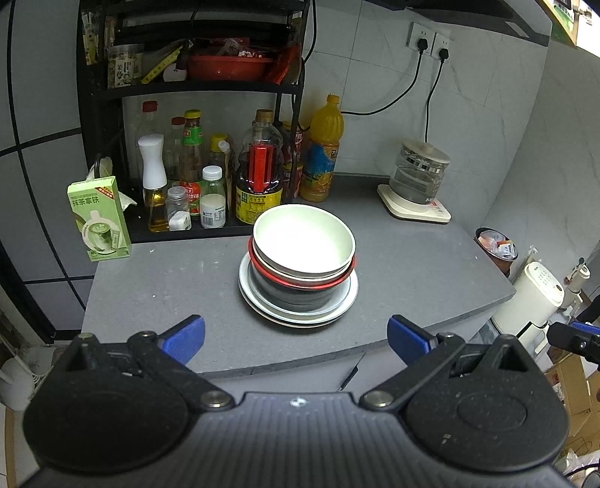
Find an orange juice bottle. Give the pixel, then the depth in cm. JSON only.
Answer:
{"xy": [323, 150], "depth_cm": 62.2}

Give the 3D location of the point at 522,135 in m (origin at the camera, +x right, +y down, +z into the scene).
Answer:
(1.009, -0.515, 0.867)

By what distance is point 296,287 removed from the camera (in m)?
0.35

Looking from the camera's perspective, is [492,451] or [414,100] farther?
[414,100]

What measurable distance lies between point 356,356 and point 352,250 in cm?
20.7

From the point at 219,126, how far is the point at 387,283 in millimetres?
507

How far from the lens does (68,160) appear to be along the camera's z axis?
1.679 feet

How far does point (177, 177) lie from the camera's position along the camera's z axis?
507mm

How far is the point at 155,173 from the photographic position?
0.45 metres

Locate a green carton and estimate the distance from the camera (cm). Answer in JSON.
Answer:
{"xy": [99, 219], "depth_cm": 39.8}

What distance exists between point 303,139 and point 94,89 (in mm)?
477

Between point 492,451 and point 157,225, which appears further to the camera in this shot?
point 157,225

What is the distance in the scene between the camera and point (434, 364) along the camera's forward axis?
73mm

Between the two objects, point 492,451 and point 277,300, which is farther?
point 277,300

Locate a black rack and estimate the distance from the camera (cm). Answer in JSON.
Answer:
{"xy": [195, 86], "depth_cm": 37.9}

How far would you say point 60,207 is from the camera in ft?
1.90

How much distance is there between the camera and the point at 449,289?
540 mm

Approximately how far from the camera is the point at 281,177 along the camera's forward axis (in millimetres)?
534

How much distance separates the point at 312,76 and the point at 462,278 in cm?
59.6

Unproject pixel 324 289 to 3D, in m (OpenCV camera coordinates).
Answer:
(0.036, 0.052, 0.366)

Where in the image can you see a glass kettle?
(418, 176)
